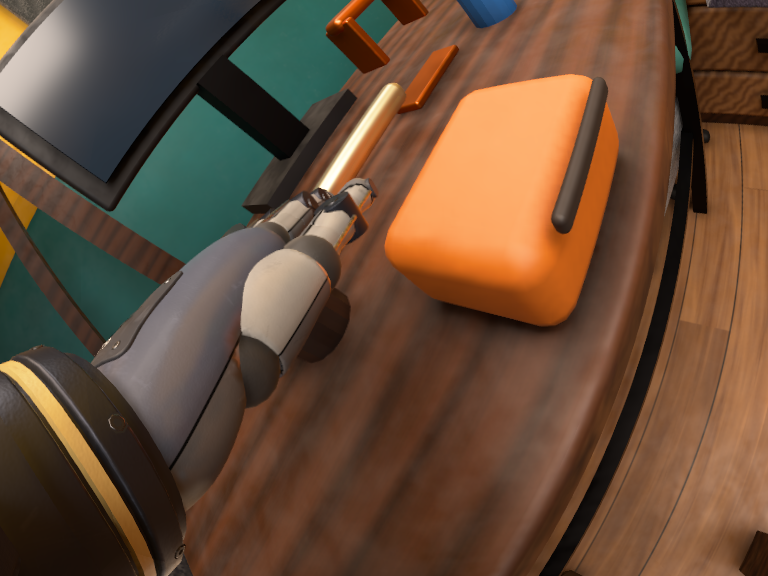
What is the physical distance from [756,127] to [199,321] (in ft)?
4.850

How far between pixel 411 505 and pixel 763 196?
1.198 m

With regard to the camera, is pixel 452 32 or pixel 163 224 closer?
pixel 452 32

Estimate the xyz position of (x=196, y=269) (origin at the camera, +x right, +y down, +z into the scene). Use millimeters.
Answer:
(-54, -5, 102)

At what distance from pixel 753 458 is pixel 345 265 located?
35.73 inches

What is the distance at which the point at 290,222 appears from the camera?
15.3 cm

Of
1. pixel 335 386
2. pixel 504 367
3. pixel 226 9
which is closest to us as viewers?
pixel 504 367

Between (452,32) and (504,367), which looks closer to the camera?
(504,367)

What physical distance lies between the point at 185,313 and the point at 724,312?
3.439ft

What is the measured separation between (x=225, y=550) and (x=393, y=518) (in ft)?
0.647

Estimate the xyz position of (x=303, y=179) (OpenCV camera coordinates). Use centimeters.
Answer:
(-12.0, -16.2, 55.3)

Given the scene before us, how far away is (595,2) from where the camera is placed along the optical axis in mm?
314

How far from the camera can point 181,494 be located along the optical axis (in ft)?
0.214

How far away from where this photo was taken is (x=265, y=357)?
0.312ft

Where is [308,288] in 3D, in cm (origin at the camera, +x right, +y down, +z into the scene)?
(-2.2, 0.0, 11.3)

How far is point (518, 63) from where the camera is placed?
34.7 centimetres

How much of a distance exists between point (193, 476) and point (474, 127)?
224 mm

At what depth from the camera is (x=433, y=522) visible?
7.33 inches

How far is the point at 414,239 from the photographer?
8.04 inches

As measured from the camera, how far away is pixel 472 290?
19.1 centimetres

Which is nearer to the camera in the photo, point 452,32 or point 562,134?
point 562,134

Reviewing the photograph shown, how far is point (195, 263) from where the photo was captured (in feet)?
0.352

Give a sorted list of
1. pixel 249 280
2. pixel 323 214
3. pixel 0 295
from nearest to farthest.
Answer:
pixel 249 280
pixel 323 214
pixel 0 295
